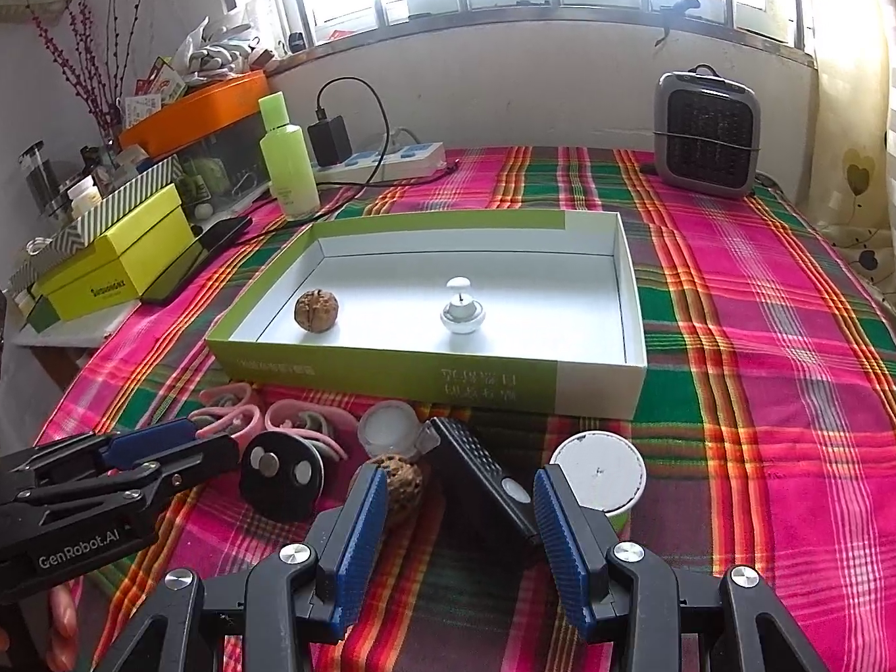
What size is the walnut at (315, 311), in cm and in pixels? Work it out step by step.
Real size ≈ 2.8 cm
Edges: (310, 332), (321, 289)
Size in pixels = √((321 − 310)² + (332 − 289)²) = 44 px
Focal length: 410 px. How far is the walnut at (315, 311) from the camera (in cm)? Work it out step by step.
Distance = focal length × real size ÷ size in pixels = 410 × 2.8 ÷ 44 = 26.1 cm
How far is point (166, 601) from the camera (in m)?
0.055
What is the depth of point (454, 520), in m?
0.156
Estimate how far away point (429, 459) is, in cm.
15.5
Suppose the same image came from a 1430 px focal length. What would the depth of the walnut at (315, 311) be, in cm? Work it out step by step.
Distance = focal length × real size ÷ size in pixels = 1430 × 2.8 ÷ 44 = 91.0 cm
